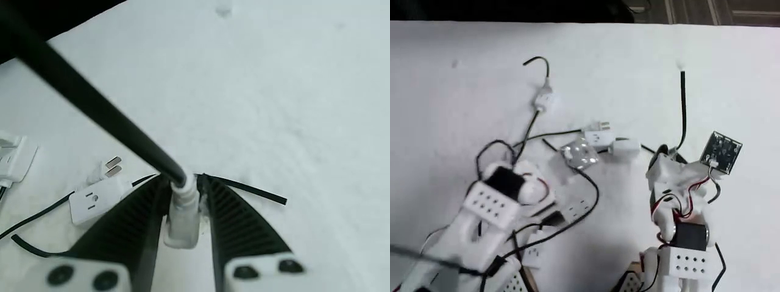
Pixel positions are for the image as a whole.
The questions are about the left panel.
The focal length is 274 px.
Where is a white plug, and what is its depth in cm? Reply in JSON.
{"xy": [181, 223], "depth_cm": 12.0}
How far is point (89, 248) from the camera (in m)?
0.084
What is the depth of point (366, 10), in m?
0.260
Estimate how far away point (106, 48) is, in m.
0.346
